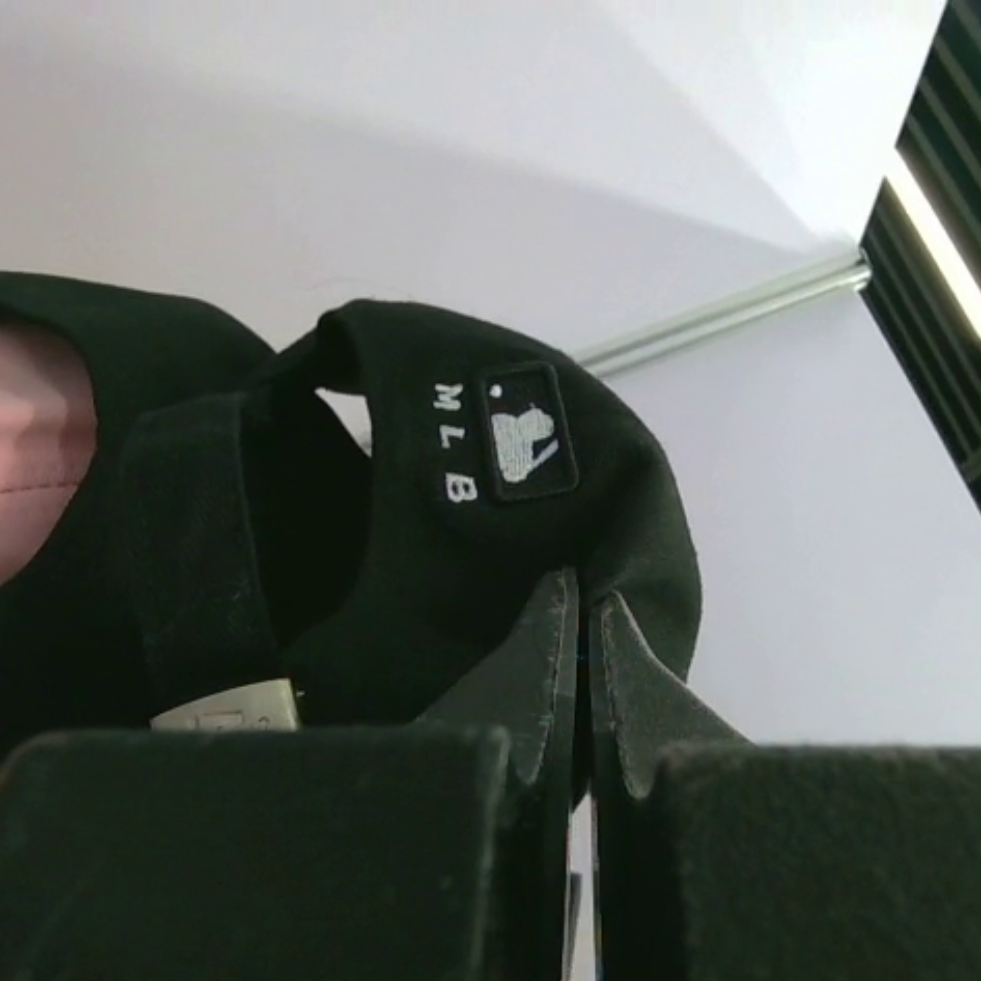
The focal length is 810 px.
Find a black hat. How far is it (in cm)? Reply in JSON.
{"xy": [498, 446], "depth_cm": 15.5}
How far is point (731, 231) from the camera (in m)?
0.751
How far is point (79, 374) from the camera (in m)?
0.172
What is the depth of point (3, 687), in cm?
14.5
